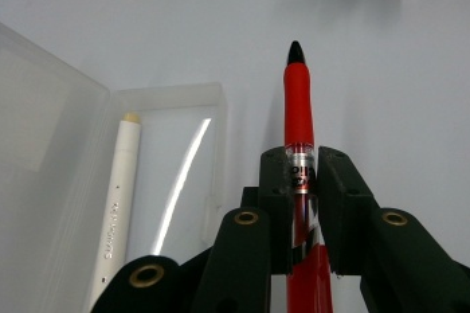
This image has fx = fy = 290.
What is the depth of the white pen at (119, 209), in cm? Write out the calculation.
True size ≈ 1.3 cm
Edge pixels: (106, 207), (130, 211)
Size in pixels = √((130 - 106)² + (211 - 207)²) = 24 px
Distance = focal length · true size / size in pixels = 290 · 1.3 / 24 = 15.7 cm
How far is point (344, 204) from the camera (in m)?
0.072
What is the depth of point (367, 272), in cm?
7.4
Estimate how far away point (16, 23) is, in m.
0.271
